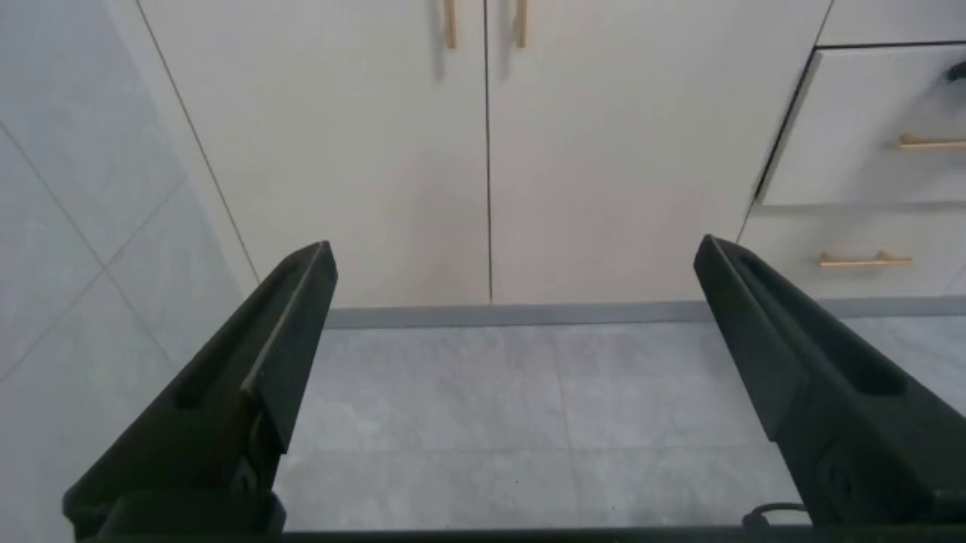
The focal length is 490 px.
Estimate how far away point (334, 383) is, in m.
0.920
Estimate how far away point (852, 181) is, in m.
0.742
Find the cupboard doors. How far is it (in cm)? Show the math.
Location: (477, 136)
Opposite edges: (206, 153), (486, 153)
Apparent size = 486 - 206 = 280 px
True size ≈ 39.4 cm
Depth = focal length · true size / apparent size = 490 · 39.4 / 280 = 69.0 cm
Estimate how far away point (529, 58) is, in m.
0.606
